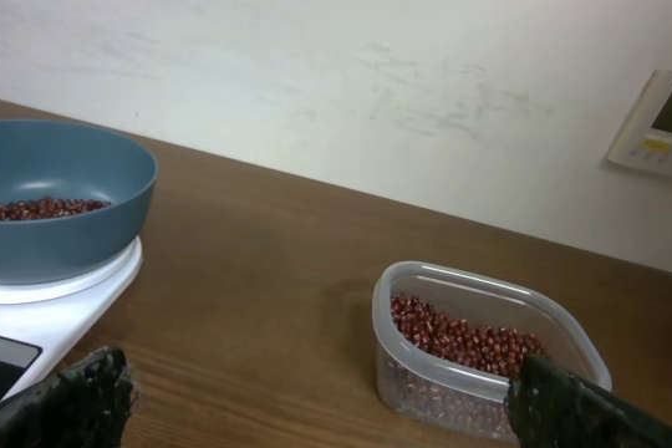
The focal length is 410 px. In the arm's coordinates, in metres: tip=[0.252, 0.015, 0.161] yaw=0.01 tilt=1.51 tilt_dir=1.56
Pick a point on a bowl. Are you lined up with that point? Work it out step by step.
Bowl: pixel (4, 161)
Where the gripper would land if lowered straight down: below the image
Error right in the image: about -0.259 m
Error up in the image: about 0.254 m
Image right, in the arm's axes = (cos(yaw), sin(yaw)) = (cos(0.01), sin(0.01)) = (1.000, 0.010)
Image up, in the arm's axes = (-sin(yaw), cos(yaw)) = (-0.010, 1.000)
Move = error right * image right + error up * image up = -0.259 * (1.000, 0.010) + 0.254 * (-0.010, 1.000) = (-0.262, 0.251) m
New position = tip + move = (0.252, 0.015) + (-0.262, 0.251) = (-0.010, 0.266) m
Distance to move = sqrt((-0.262)^2 + 0.251^2) = 0.363 m
Lined up (within 0.02 m)? 0.363 >= 0.02, so no
